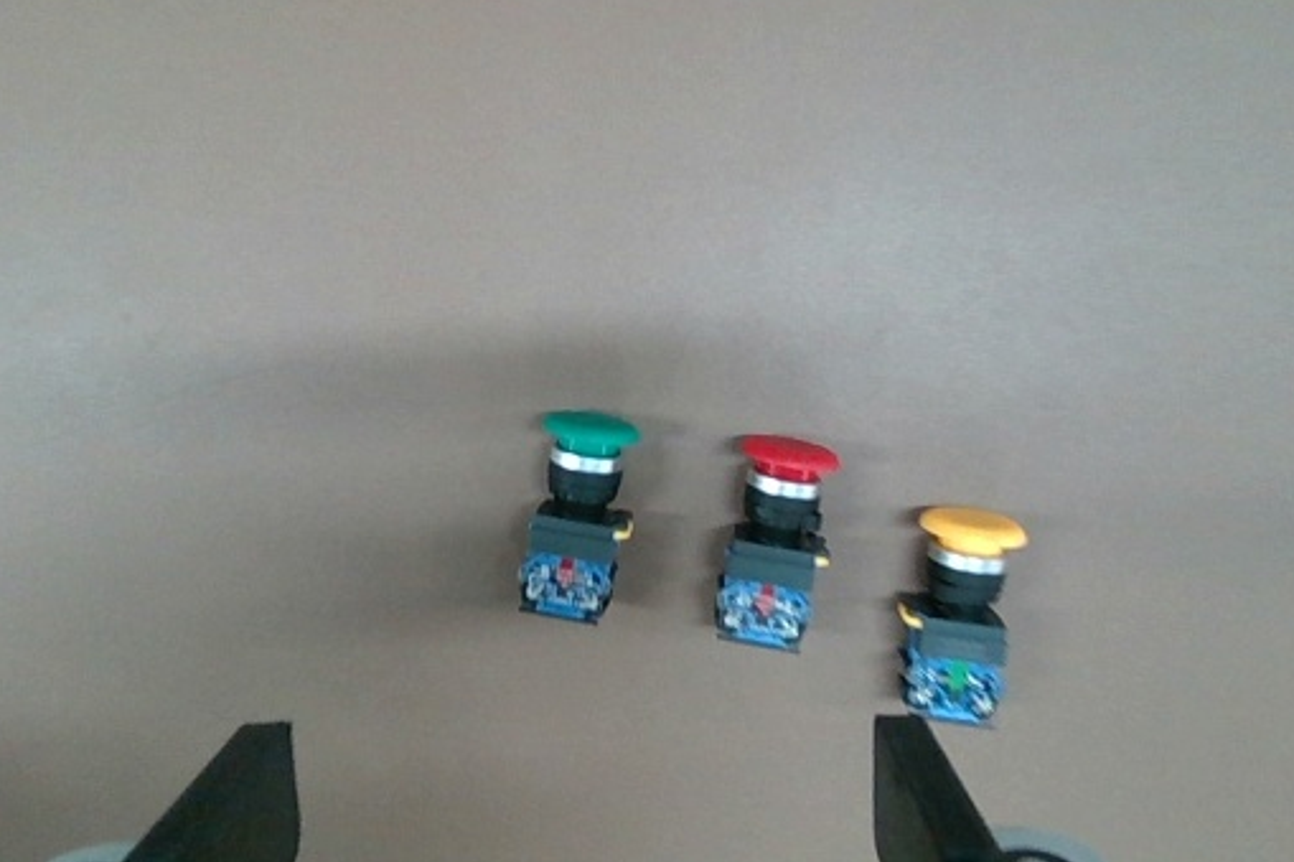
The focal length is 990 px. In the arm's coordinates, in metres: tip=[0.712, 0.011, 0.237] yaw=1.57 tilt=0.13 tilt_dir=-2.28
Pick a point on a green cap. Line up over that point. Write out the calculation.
Green cap: at (596, 436)
Going straight down, the gripper lands at: (675, 505)
Offset right in the picture ~ -0.028 m
Offset up in the picture ~ 0.031 m
Picture right, in the arm's axes = (cos(yaw), sin(yaw)) = (cos(1.57), sin(1.57)) = (0.001, 1.000)
Picture up, in the arm's axes = (-sin(yaw), cos(yaw)) = (-1.000, 0.001)
Move = offset right * picture right + offset up * picture up = -0.028 * (0.001, 1.000) + 0.031 * (-1.000, 0.001) = (-0.031, -0.028) m
Goal = tip + move = (0.712, 0.011) + (-0.031, -0.028) = (0.681, -0.017) m
Distance to move = sqrt((-0.031)**2 + (-0.028)**2) = 0.042 m
Lined up before the move (within 0.02 m)? 0.042 >= 0.02, so no
